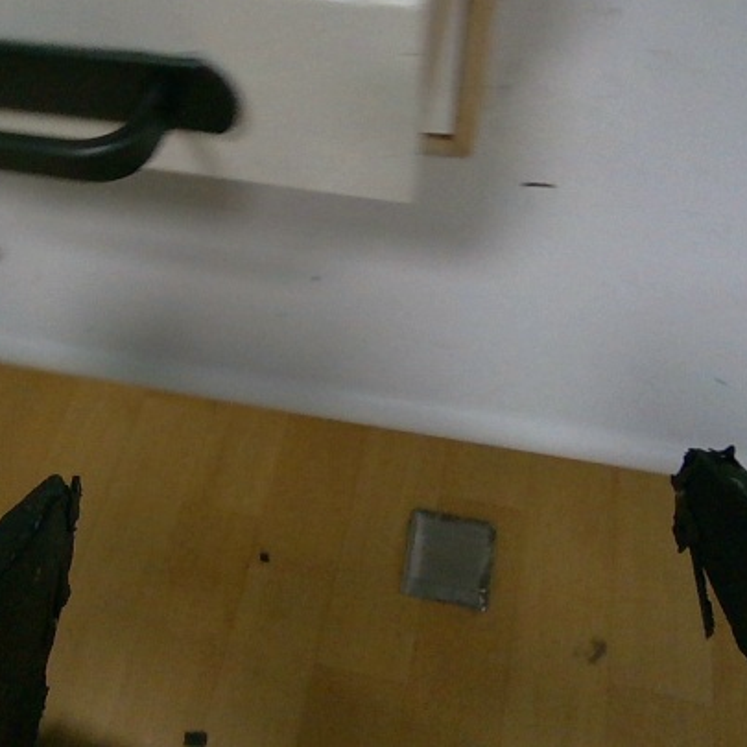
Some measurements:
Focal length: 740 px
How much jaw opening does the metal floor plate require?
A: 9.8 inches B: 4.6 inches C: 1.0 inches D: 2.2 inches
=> B
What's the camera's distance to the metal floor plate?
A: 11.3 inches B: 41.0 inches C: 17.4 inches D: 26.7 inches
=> B
